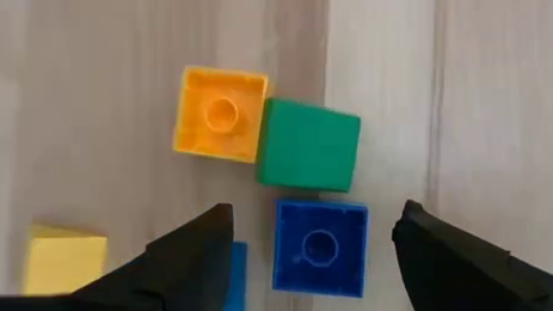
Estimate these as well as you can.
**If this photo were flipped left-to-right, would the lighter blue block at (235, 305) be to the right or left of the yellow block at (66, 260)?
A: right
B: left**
B

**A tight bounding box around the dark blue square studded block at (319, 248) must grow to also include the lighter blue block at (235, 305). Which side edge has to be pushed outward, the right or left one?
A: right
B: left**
B

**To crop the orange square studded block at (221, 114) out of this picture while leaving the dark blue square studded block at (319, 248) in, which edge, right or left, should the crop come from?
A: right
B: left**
B

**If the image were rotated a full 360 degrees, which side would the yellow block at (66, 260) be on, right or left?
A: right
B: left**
B

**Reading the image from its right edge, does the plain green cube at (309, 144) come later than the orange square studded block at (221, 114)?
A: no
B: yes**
A

